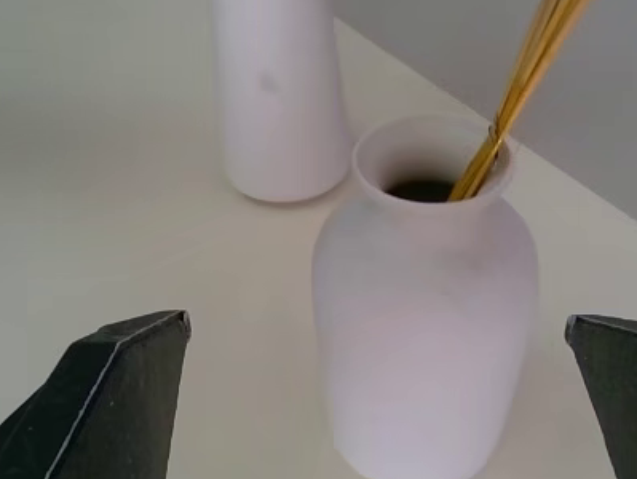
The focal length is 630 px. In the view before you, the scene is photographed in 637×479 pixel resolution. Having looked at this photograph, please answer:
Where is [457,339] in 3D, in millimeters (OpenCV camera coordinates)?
(42, 30, 191)

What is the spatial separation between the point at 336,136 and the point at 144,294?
14.1 centimetres

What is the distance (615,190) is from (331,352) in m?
0.259

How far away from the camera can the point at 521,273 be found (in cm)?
19.4

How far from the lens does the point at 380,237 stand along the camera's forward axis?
0.188 metres

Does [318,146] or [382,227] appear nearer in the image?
[382,227]

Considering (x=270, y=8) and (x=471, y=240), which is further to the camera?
(x=270, y=8)

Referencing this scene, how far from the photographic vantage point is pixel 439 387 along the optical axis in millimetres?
202

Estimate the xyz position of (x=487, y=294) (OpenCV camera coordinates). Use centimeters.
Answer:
(5.0, 1.6, 18.6)

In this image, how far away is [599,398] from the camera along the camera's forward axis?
0.093 metres

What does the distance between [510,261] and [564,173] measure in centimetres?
24.5

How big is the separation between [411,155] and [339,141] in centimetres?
17.7

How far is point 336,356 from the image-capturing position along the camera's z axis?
0.222 metres

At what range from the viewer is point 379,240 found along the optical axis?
18.9cm

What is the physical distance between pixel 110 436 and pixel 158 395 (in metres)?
0.018

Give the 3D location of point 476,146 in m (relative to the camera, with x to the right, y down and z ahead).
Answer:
(0.049, -0.029, 0.197)

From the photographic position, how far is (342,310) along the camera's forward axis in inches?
8.08

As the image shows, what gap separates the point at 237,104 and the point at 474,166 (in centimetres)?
18.6

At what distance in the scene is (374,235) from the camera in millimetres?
190

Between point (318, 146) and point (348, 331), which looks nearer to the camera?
point (348, 331)

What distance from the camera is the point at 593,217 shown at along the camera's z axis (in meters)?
0.377
